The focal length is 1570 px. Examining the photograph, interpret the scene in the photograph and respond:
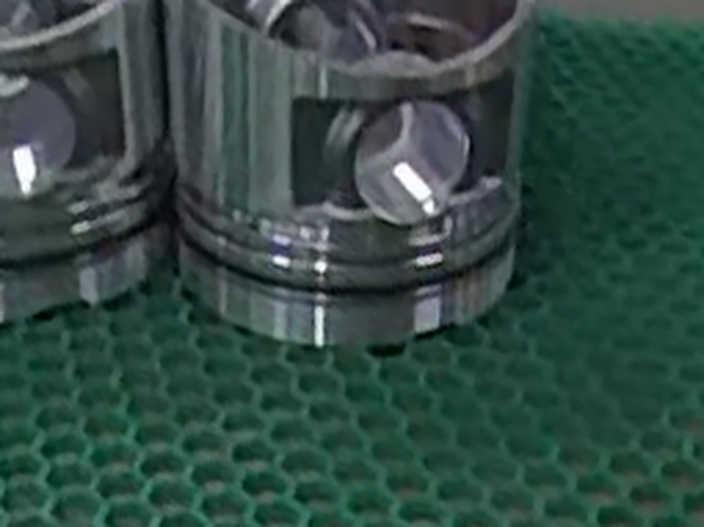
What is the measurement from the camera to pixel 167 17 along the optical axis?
371mm

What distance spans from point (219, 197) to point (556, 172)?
133mm

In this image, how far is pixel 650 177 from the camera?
0.488m

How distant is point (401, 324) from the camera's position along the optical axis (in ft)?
1.306

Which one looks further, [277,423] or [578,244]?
[578,244]

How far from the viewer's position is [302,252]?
1.265 ft

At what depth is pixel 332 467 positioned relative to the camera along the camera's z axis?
352mm

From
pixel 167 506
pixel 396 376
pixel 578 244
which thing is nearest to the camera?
pixel 167 506

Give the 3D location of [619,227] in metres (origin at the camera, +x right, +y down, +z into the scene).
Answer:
(0.078, -0.010, 0.454)

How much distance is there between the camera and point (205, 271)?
1.299 feet

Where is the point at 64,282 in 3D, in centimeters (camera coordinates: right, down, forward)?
(-7.4, 0.5, 41.2)

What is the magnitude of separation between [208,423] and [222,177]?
2.36 inches

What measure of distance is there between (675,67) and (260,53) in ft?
0.766

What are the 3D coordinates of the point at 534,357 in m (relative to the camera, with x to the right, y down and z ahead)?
(0.045, 0.023, 0.390)

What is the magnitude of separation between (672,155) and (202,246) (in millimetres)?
173

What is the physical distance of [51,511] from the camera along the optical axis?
0.331 m

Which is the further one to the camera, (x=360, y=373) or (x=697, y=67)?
(x=697, y=67)

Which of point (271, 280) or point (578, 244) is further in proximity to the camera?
point (578, 244)

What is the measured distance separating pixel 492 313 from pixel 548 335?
0.018m

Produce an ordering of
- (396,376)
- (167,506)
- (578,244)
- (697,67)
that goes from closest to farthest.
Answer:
1. (167,506)
2. (396,376)
3. (578,244)
4. (697,67)

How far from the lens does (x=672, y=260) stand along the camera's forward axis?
43.6 cm

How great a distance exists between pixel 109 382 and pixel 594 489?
11.7 cm

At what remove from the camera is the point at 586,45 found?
22.19 inches
